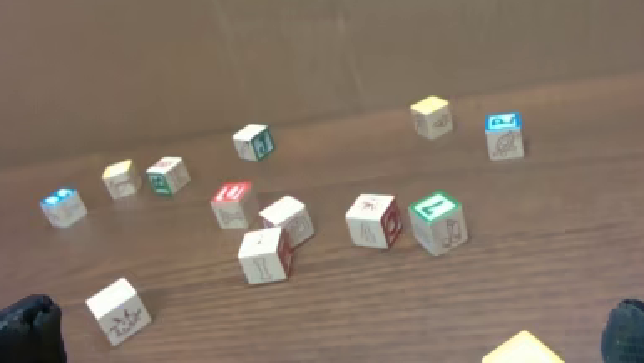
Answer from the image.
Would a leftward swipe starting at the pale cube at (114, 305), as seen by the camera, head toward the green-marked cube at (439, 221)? no
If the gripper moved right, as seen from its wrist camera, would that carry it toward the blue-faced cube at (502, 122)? yes
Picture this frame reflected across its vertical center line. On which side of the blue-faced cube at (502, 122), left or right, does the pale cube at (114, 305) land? right
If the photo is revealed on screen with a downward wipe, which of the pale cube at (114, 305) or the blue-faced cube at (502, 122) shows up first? the blue-faced cube
